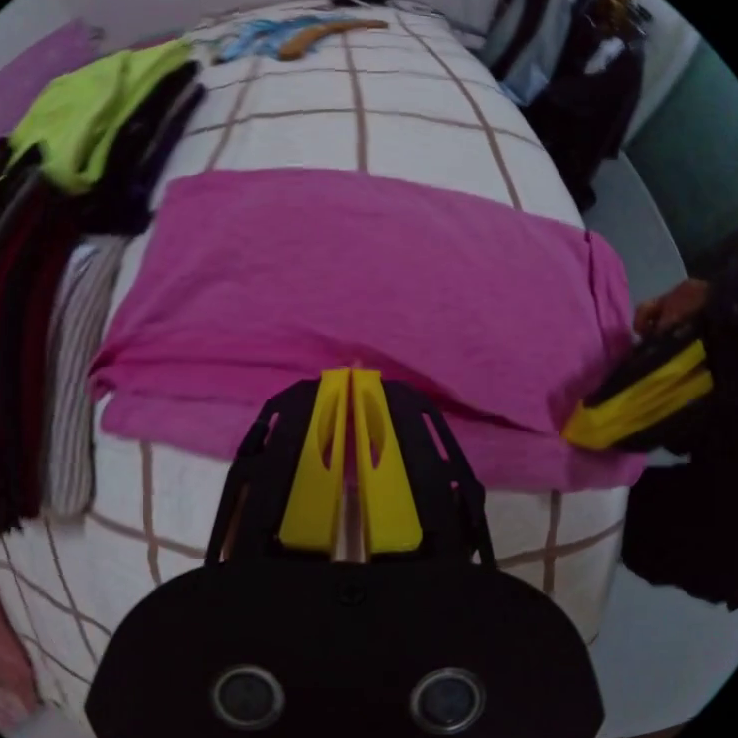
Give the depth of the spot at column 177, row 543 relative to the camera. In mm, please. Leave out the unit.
202
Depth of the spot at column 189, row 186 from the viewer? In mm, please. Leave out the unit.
251
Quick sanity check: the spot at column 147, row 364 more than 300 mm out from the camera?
no
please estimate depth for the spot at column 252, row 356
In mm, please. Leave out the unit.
220
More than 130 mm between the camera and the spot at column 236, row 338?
yes
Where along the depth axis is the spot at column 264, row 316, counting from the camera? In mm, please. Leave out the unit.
229
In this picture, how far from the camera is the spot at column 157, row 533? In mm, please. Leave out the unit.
202
